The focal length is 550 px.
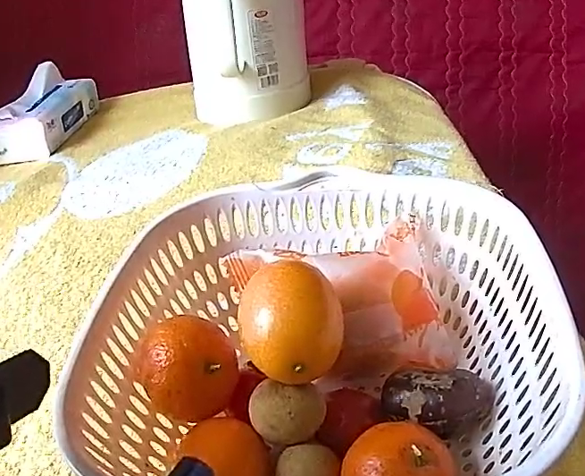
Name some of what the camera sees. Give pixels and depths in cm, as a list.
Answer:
- orange-and-white plastic bag [385,296]: 21.4 cm
- white slotted basket [528,296]: 18.9 cm
- dark oval fruit [438,399]: 18.4 cm

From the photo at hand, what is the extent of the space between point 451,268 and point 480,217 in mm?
30

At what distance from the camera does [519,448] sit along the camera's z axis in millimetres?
162

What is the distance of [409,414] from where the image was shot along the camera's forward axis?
0.188 m

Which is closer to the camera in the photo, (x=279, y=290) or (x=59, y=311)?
(x=279, y=290)

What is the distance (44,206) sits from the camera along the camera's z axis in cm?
46.1

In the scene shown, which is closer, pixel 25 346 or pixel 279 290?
pixel 279 290

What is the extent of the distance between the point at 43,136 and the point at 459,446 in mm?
538

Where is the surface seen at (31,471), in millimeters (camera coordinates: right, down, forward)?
(-131, 102, 224)

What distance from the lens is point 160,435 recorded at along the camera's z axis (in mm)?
200

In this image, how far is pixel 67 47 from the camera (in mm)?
1072

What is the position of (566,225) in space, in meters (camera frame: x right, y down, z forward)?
(0.553, -0.035, 1.020)

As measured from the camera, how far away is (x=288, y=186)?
0.259m

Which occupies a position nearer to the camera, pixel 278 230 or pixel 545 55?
pixel 278 230

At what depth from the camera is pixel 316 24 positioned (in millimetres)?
1002

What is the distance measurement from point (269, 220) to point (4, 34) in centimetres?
115.5

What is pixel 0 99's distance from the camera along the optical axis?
113.2 centimetres

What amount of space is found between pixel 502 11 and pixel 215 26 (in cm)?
67.2
